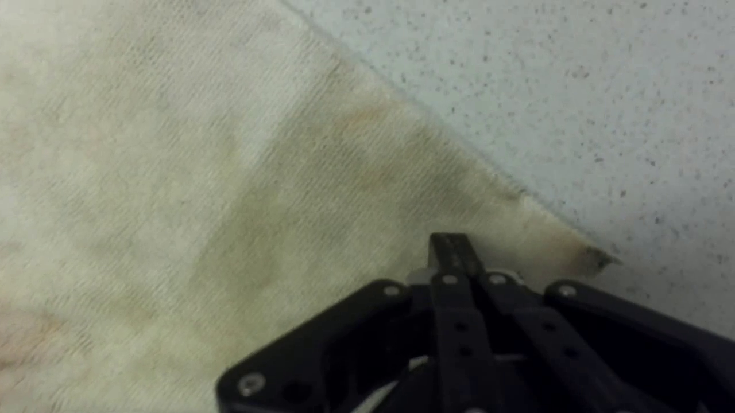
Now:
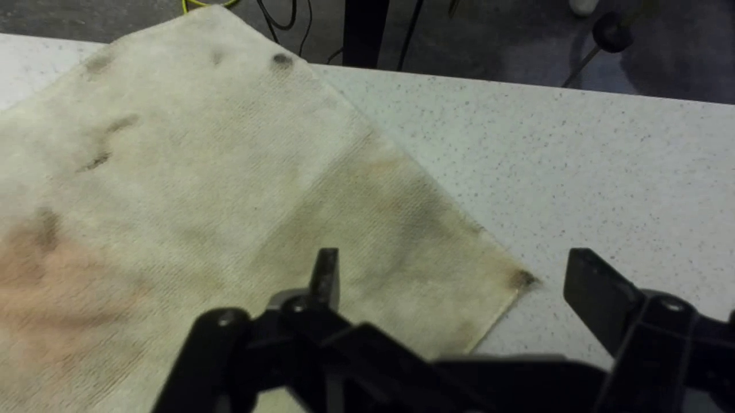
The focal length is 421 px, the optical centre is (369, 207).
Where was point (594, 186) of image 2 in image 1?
out of view
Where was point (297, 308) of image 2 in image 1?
on the gripper
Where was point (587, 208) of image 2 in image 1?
out of view
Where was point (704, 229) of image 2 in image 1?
out of view
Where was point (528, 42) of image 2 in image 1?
out of view
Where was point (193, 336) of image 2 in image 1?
on the gripper
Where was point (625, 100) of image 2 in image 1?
out of view
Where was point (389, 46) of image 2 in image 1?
out of view
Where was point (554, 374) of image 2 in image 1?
on the gripper
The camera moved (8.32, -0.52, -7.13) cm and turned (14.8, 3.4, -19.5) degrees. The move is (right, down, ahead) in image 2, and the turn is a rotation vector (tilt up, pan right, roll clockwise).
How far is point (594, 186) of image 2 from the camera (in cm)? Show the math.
Same point in image 1: out of view, so can't triangulate
Depth ≈ 26.7 cm
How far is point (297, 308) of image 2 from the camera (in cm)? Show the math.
Same point in image 1: it moves with the camera, so can't triangulate
Depth ≈ 11.3 cm
